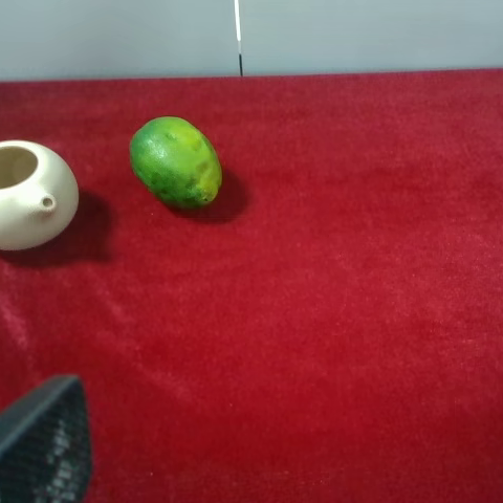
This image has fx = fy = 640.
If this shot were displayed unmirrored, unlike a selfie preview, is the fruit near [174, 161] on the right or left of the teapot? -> Right
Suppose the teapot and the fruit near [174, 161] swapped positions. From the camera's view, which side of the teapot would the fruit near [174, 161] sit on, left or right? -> Left
